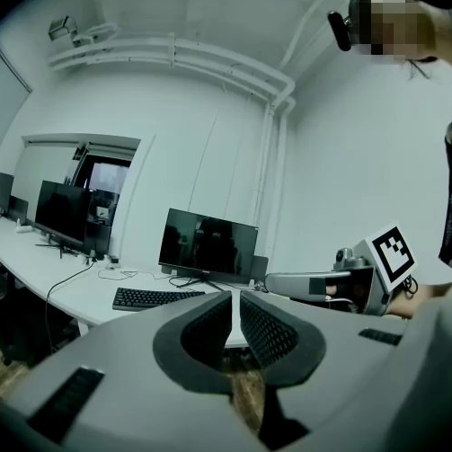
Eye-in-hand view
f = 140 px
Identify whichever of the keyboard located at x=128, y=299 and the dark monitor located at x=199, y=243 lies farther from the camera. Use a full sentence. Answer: Of the pair the keyboard located at x=128, y=299 and the dark monitor located at x=199, y=243, the one farther out is the dark monitor.
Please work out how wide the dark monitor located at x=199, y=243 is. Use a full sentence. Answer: From the image, the width of the dark monitor located at x=199, y=243 is estimated at 36.6 cm.
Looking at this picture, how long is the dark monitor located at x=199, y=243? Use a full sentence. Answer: Physically, the dark monitor located at x=199, y=243 is about 60.4 cm in length.
